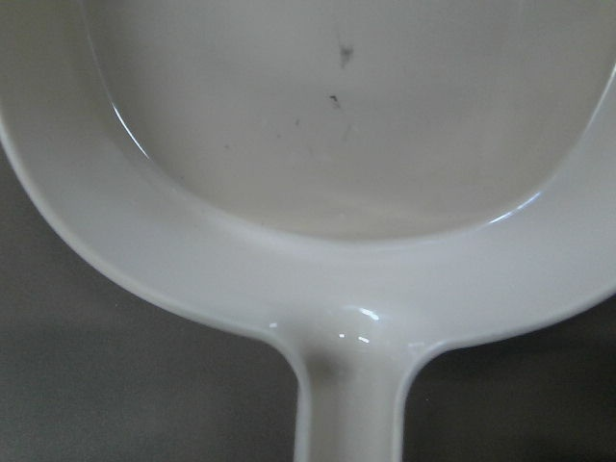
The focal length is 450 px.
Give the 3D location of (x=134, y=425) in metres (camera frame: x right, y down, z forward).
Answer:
(-0.073, 0.081, 0.188)

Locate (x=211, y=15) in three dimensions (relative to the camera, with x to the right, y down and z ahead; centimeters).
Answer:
(-3.4, -7.6, 15.6)

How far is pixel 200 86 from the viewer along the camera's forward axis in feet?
0.527

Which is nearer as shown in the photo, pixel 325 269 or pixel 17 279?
pixel 325 269

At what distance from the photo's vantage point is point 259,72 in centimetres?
16.0

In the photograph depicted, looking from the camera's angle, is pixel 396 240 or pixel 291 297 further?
pixel 396 240

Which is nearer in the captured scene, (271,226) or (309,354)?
(309,354)

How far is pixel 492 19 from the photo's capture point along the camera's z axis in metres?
0.158

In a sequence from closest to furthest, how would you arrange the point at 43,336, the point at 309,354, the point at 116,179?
1. the point at 309,354
2. the point at 116,179
3. the point at 43,336

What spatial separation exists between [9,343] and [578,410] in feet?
0.788

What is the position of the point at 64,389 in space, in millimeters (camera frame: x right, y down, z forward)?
(-101, 64, 184)

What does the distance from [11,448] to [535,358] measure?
22.5 centimetres

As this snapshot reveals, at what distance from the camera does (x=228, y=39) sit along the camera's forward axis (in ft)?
0.517

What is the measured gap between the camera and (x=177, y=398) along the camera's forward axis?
0.186m

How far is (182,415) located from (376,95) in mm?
151

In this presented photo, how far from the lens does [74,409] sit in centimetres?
18.6

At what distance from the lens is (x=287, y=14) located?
0.512ft

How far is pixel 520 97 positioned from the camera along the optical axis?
0.165 meters

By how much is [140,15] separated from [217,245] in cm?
8.5

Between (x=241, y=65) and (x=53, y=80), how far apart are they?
6.5cm

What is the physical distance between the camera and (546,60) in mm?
162

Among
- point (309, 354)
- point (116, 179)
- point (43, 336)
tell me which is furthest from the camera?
point (43, 336)

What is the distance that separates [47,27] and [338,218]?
122 millimetres
